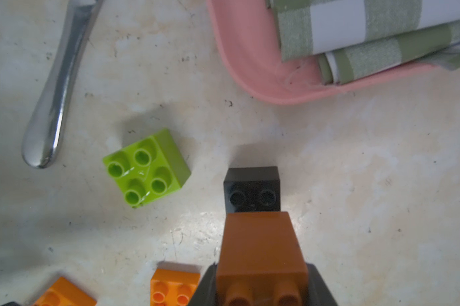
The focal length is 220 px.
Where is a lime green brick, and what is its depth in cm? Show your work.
Pixel: (149, 170)
Edge pixels: (135, 143), (161, 197)
Apparent size = √((161 − 135)² + (197 − 143)²) = 60 px
Physical size ≈ 3.1 cm
Distance = focal length × physical size / apparent size = 220 × 3.1 / 60 = 11.4 cm
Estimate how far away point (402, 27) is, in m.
0.106
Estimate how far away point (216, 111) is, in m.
0.134
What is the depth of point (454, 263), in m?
0.163
